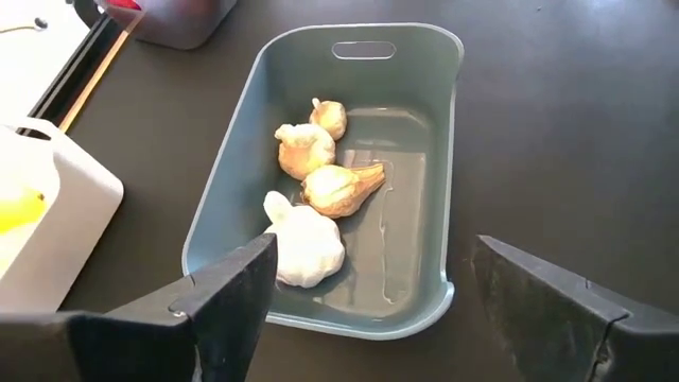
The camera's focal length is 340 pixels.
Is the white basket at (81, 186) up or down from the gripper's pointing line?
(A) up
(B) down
(B) down
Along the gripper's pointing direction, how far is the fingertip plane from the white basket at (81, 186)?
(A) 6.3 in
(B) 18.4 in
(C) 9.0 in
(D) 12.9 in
(A) 6.3 in
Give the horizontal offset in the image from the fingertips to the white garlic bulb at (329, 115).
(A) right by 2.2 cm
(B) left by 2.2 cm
(B) left by 2.2 cm
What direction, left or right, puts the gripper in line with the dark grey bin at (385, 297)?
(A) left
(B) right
(B) right
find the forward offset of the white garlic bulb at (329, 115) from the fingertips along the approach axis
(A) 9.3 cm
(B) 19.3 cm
(B) 19.3 cm
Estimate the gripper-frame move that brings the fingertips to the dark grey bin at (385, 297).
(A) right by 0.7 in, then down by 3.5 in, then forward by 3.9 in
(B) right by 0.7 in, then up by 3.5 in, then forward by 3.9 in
(A) right by 0.7 in, then down by 3.5 in, then forward by 3.9 in
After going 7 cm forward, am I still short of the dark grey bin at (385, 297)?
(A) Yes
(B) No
(A) Yes
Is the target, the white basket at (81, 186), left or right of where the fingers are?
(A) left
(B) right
(A) left
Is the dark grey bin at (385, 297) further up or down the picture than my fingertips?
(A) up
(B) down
(B) down
